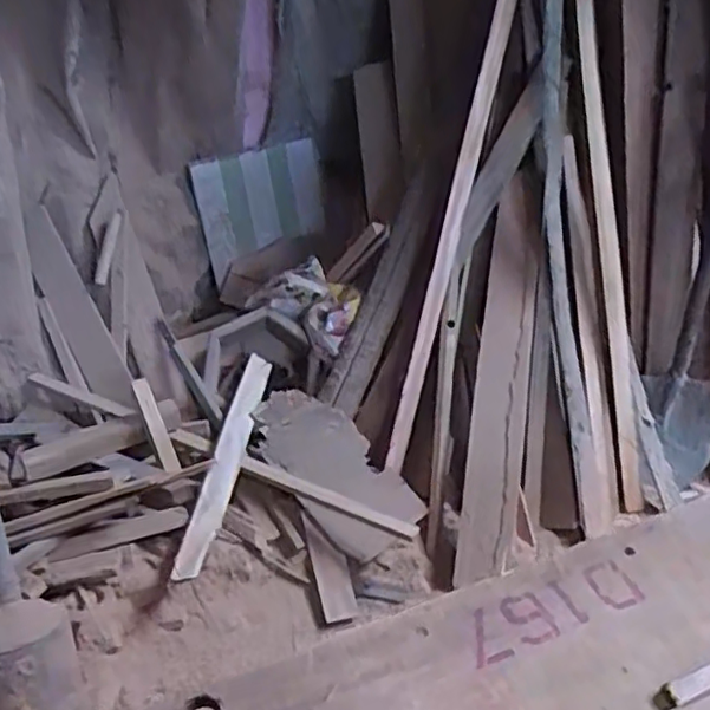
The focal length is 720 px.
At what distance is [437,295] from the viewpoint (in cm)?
170.5

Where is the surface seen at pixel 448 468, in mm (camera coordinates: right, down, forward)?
(210, 258, 1644)

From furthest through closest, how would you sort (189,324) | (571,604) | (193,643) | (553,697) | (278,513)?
(189,324)
(278,513)
(193,643)
(571,604)
(553,697)

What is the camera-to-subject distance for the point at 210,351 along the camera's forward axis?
1.864 m

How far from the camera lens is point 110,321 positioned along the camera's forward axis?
182.5 cm

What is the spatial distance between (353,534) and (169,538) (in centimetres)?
39.5

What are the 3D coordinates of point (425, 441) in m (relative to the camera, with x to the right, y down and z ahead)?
(0.161, 0.198, 1.660)

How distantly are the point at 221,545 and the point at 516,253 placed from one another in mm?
930

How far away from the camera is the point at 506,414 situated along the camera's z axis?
162.8 centimetres

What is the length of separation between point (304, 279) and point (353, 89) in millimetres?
795

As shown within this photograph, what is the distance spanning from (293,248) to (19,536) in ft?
3.897

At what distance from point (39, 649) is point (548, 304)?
1236mm

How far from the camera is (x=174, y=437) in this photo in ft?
5.271

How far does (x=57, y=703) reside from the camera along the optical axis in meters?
1.145

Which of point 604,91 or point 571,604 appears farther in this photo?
point 604,91

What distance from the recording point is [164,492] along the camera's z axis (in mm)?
1410

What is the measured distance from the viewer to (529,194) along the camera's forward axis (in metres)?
1.693

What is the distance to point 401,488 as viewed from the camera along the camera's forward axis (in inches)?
64.53

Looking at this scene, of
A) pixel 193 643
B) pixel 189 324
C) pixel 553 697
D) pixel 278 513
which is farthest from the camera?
pixel 189 324

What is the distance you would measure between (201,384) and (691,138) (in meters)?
1.258

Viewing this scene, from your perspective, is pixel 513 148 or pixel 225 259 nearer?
pixel 513 148

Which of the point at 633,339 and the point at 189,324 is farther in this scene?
the point at 189,324

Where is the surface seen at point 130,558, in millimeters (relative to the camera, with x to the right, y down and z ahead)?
(-449, 407, 1419)
